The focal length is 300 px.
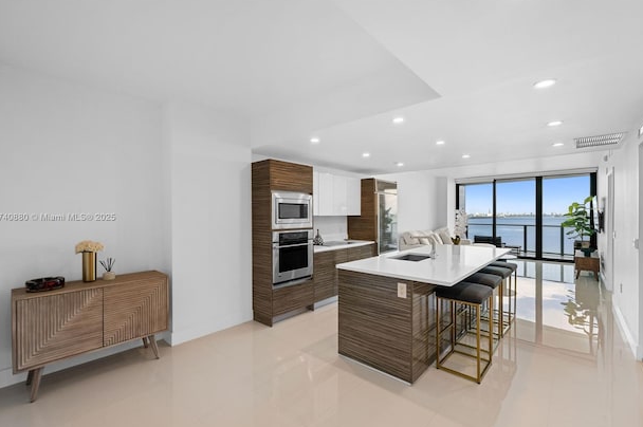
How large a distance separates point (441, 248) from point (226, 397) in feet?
11.2

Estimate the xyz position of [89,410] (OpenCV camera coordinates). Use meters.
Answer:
(-1.66, 1.41, 2.10)

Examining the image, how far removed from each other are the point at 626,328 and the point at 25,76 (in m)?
6.39

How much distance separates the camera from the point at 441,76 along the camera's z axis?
77.5 inches

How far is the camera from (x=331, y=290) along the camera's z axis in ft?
14.9

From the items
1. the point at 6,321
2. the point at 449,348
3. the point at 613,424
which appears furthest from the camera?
the point at 449,348

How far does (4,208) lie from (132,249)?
101 cm

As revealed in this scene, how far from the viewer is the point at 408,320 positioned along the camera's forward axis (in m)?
2.44

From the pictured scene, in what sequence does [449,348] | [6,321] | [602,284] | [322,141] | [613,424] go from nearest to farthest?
[613,424] < [6,321] < [449,348] < [322,141] < [602,284]

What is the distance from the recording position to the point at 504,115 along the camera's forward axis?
270 centimetres

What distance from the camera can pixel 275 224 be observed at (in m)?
3.70

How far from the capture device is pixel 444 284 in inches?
87.3

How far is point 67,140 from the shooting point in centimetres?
271

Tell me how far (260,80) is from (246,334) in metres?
2.72

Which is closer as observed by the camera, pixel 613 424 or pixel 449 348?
pixel 613 424

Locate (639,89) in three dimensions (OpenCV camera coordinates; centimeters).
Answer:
(223, -87, 214)

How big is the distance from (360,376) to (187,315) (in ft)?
6.45

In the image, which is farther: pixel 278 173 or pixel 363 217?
pixel 363 217

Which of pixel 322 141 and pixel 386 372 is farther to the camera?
pixel 322 141

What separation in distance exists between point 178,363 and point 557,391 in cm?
320

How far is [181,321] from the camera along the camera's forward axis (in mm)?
3208

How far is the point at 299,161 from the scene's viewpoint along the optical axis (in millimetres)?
4947

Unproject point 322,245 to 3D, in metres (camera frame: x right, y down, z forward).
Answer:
(0.01, 0.54, 4.99)
